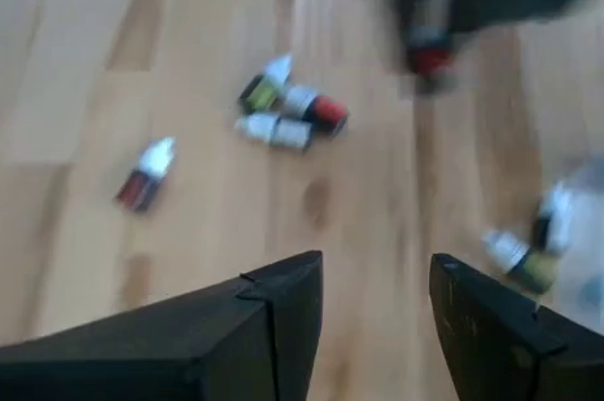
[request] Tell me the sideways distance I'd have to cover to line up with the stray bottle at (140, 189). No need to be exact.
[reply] Left by 0.13 meters.
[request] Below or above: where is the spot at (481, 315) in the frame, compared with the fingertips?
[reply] Below.
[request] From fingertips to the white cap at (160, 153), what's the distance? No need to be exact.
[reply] Approximately 0.19 meters.
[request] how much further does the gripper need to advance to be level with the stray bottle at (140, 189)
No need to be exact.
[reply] Approximately 0.13 meters.
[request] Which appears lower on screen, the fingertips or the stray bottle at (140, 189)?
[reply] The fingertips.
